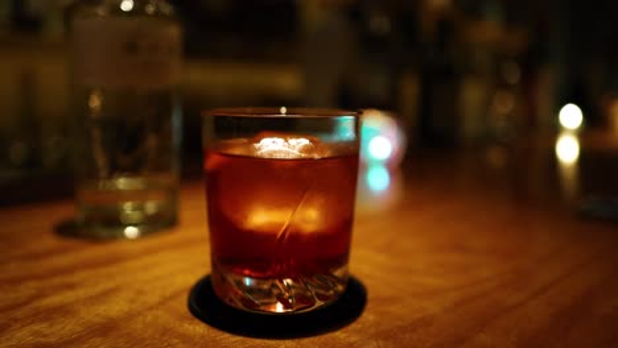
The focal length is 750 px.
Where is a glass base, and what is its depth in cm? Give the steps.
Pixel: (279, 291)
Edges: (214, 291), (345, 289)
Apparent size = √((345 − 214)² + (291 − 289)²) = 131 px
True size ≈ 6.9 cm
Depth = focal length × true size ÷ apparent size = 750 × 6.9 ÷ 131 = 39.5 cm
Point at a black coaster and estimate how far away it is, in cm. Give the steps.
Pixel: (275, 320)
Edges: (190, 311), (359, 315)
Apparent size = √((359 − 190)² + (315 − 311)²) = 169 px
True size ≈ 8.8 cm
Depth = focal length × true size ÷ apparent size = 750 × 8.8 ÷ 169 = 39.1 cm
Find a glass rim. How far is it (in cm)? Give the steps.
Pixel: (280, 112)
Edges: (202, 112), (361, 112)
Apparent size = 361 − 202 = 159 px
True size ≈ 9.0 cm
Depth = focal length × true size ÷ apparent size = 750 × 9.0 ÷ 159 = 42.5 cm
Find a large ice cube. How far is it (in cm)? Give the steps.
Pixel: (287, 146)
Edges: (252, 144), (325, 149)
Apparent size = √((325 − 252)² + (149 − 144)²) = 73 px
True size ≈ 3.9 cm
Depth = focal length × true size ÷ apparent size = 750 × 3.9 ÷ 73 = 40.1 cm
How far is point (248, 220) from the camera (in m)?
0.40
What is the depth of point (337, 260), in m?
0.41
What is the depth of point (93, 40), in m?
0.53
